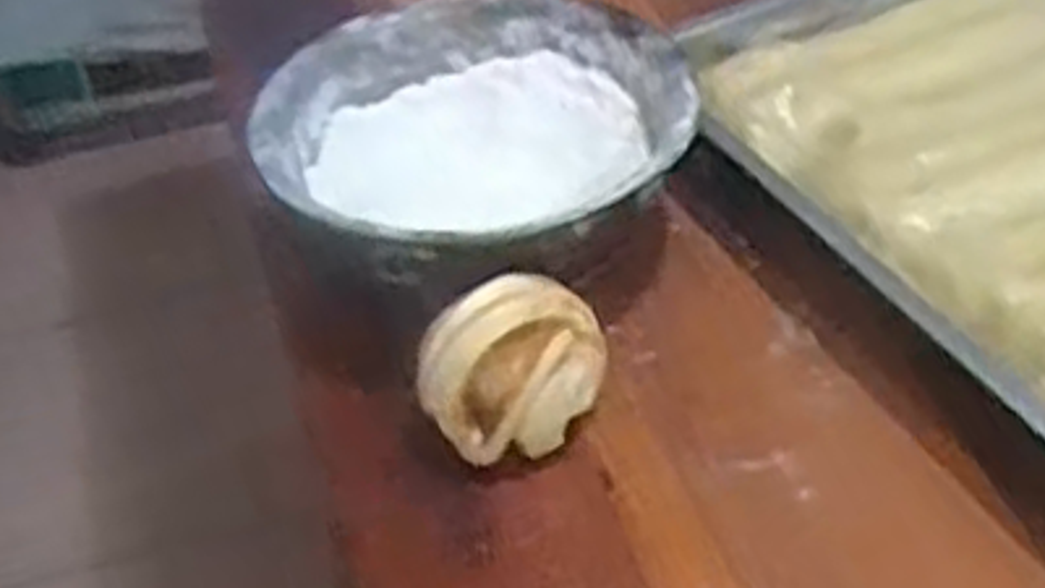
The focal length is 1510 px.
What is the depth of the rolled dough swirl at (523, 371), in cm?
69.1
